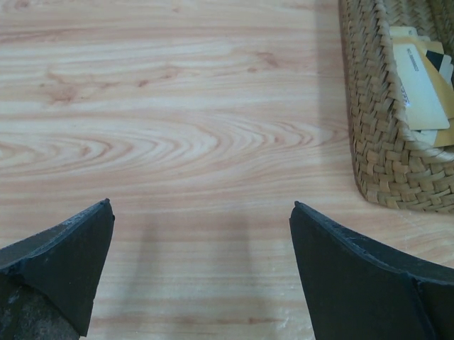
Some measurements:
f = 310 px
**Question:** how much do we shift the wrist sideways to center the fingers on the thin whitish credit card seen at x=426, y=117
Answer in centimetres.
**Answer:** 16.1 cm right.

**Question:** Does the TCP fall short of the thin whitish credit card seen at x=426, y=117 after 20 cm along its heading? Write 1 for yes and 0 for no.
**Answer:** 0

